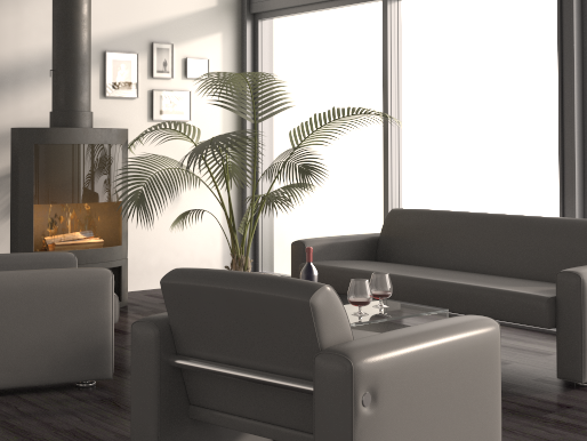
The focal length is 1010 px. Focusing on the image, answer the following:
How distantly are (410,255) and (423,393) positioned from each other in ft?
10.7

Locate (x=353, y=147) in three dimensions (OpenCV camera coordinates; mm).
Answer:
(548, -665, 9249)

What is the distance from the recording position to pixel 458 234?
6.05 metres

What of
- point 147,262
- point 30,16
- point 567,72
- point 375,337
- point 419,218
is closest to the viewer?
point 375,337

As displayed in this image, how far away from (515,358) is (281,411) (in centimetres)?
255

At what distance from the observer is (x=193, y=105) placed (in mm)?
8111

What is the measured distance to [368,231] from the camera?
942 cm

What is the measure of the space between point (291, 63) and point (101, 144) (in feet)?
8.12

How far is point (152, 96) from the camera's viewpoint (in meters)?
7.84

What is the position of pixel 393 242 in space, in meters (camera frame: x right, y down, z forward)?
(0.63, 0.14, 6.44)

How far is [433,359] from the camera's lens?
10.2 ft

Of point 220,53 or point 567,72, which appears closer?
point 567,72

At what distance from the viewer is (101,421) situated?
13.7ft

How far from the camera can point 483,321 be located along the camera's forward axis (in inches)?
134

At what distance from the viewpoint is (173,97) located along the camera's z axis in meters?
7.96

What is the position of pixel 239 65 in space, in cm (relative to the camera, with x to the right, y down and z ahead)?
(-45, -129, 837)

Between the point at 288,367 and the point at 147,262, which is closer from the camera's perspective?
the point at 288,367

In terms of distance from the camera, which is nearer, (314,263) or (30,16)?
(314,263)

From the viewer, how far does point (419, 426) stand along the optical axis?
3071mm

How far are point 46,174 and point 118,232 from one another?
0.82 meters

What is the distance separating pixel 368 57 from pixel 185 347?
633 cm

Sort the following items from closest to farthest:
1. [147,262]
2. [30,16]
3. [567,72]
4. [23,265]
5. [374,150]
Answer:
[23,265] → [567,72] → [30,16] → [147,262] → [374,150]

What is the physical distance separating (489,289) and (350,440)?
2.33m
